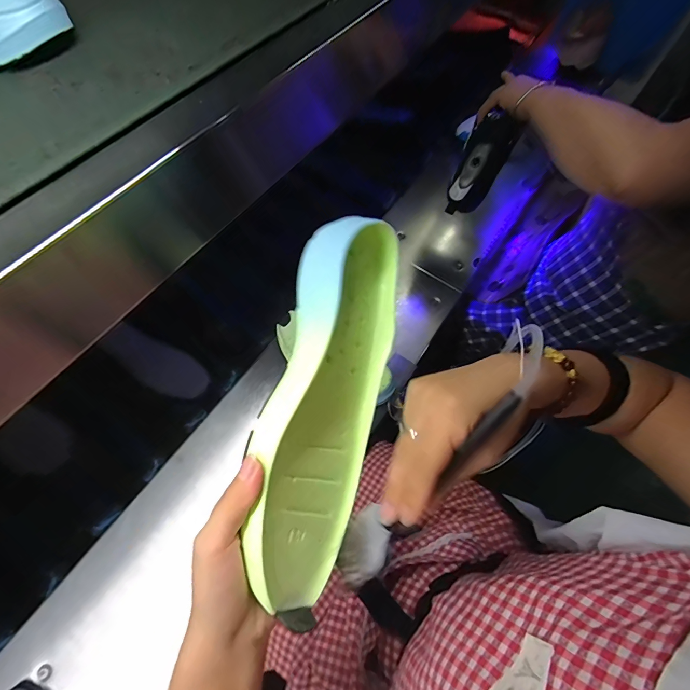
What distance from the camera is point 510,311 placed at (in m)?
0.831

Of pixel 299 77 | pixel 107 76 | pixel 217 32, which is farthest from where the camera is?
pixel 299 77

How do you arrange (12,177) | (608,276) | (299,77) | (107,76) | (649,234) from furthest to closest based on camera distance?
(299,77), (608,276), (649,234), (107,76), (12,177)

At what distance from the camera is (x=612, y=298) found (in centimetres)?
65.4

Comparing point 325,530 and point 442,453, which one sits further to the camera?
point 325,530

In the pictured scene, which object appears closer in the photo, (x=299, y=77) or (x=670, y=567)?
(x=670, y=567)

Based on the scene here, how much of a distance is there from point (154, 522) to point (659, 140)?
83.5 centimetres

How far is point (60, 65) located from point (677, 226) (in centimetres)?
74.2

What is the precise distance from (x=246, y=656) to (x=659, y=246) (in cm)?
72.1

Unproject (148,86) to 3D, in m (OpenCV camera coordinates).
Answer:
(-0.167, -0.220, 0.313)

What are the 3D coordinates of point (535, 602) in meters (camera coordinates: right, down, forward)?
(0.128, 0.173, 0.247)

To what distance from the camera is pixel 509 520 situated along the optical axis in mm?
492

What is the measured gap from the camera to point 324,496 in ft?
0.925

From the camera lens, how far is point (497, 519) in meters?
0.499

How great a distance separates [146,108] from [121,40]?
0.122m

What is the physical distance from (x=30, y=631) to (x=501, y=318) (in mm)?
944

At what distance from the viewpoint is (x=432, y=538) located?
463mm

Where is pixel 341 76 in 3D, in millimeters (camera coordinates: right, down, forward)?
(-7, -502, 687)

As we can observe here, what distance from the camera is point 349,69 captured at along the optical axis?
66.8cm

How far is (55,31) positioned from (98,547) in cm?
59.4

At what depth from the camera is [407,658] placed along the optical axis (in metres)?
0.315

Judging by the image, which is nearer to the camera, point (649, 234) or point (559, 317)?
point (649, 234)

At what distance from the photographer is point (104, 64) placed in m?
0.325
